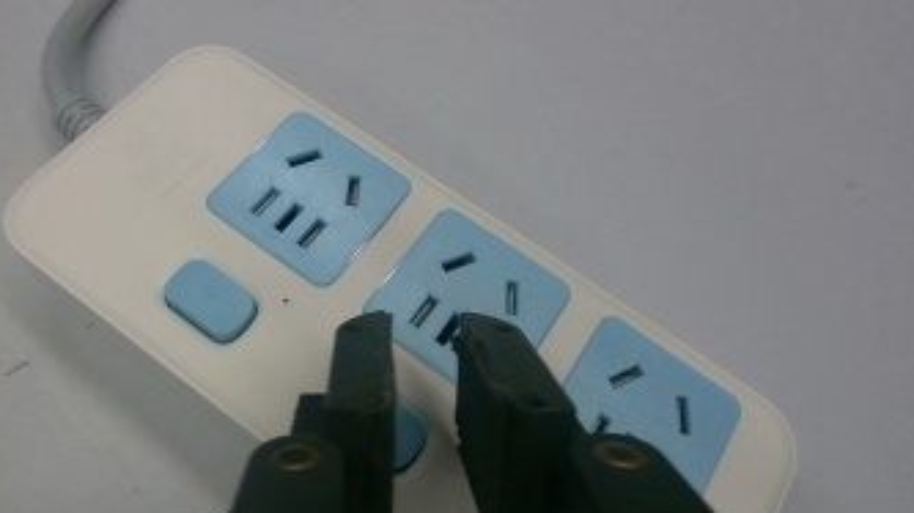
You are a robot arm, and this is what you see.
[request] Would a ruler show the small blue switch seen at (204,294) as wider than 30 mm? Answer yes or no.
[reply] no
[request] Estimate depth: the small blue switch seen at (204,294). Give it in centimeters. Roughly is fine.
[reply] 12
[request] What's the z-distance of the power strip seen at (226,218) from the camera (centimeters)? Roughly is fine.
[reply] 13
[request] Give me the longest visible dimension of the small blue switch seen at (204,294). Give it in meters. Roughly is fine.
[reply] 0.02
